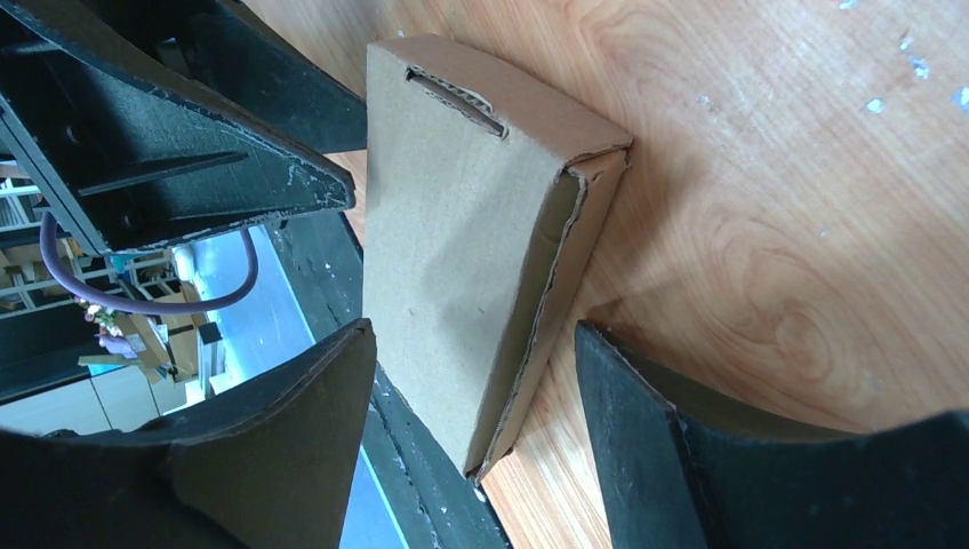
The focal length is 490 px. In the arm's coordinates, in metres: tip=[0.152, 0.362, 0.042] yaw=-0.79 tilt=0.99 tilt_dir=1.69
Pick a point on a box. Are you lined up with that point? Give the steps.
Box: at (496, 168)
Where the gripper would land if lowered straight down: (466, 328)
Offset right in the image ≈ 0.016 m
Offset up in the image ≈ 0.050 m
Image right, in the arm's axes = (cos(yaw), sin(yaw)) = (cos(-0.79), sin(-0.79)) = (0.704, -0.710)
Image up, in the arm's axes = (-sin(yaw), cos(yaw)) = (0.710, 0.704)
Move = offset right · image right + offset up · image up = 0.016 · (0.704, -0.710) + 0.050 · (0.710, 0.704) = (0.047, 0.024) m
New position = tip + move = (0.152, 0.362) + (0.047, 0.024) = (0.199, 0.386) m
Length of the move = √(0.047² + 0.024²) = 0.053 m
Lined up (within 0.02 m)? 0.053 ≥ 0.02, so no
